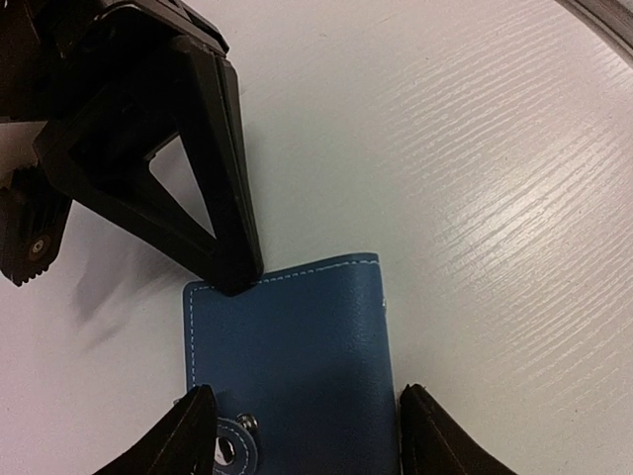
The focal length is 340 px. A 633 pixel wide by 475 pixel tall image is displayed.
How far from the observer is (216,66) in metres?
0.09

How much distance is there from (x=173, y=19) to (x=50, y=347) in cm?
22.8

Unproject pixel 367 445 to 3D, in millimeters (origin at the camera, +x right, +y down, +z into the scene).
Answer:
(19, 66, 89)

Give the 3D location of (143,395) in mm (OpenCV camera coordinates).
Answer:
(-79, 79, 138)

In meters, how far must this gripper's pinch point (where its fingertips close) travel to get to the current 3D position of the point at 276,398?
0.01

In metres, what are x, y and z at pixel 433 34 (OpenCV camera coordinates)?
(0.056, -0.088, 0.125)

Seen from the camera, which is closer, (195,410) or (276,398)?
(195,410)

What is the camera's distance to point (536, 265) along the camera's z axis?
0.09 metres

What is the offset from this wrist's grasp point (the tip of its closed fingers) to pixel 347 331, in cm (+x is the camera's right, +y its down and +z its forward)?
(1.3, -2.2, 0.9)

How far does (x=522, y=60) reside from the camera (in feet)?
0.35

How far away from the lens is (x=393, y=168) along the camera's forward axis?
0.12m

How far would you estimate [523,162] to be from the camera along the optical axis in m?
0.10

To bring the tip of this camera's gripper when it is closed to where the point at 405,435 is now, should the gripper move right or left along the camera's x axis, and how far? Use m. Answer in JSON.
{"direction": "right", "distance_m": 0.030}

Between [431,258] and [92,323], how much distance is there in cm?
18.3

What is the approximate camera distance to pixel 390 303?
107mm

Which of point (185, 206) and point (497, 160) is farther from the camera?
point (185, 206)

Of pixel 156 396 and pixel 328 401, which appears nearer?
pixel 328 401

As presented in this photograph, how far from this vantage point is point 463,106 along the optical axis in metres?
0.11

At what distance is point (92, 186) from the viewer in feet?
0.30

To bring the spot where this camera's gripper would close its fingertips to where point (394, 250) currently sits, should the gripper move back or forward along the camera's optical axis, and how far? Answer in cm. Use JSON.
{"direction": "forward", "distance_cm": 1.7}

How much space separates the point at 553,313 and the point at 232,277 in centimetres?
10.7

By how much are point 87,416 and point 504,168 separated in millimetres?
245

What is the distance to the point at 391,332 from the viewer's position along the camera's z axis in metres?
0.10

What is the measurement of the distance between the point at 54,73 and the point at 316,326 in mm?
109
